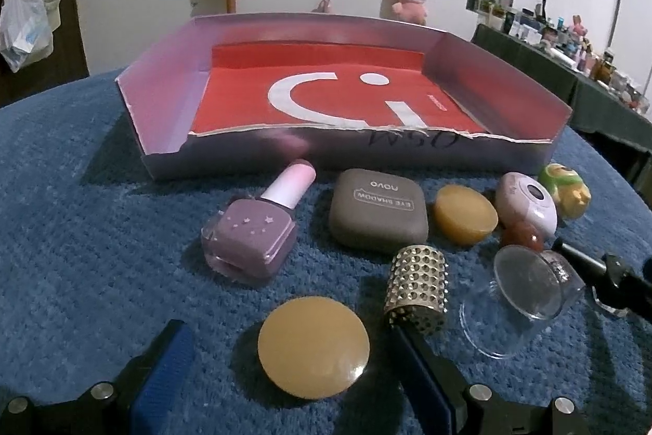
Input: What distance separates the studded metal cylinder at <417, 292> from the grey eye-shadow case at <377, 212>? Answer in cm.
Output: approx. 4.9cm
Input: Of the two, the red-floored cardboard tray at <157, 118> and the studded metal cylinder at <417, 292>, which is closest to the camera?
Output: the studded metal cylinder
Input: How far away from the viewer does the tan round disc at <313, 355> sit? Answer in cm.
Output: approx. 10.2cm
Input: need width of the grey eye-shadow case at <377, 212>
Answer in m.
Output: approx. 0.049m
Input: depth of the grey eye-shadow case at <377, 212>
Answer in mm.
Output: approx. 147mm
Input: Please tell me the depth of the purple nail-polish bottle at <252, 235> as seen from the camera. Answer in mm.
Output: approx. 133mm
